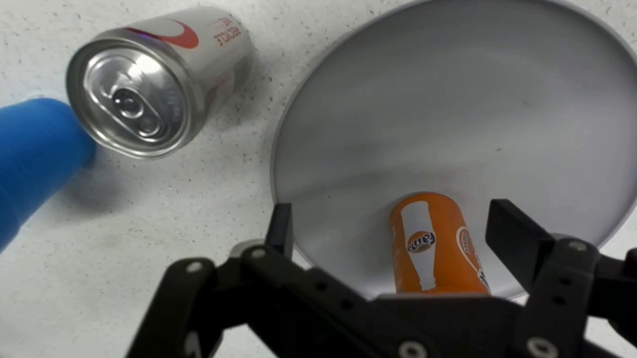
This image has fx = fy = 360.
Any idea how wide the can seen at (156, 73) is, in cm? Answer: Roughly 5.7 centimetres.
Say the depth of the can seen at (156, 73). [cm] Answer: Roughly 14.8 centimetres.
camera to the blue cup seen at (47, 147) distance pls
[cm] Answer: Roughly 24.1 centimetres.
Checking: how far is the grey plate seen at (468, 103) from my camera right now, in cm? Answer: Roughly 24.6 centimetres.
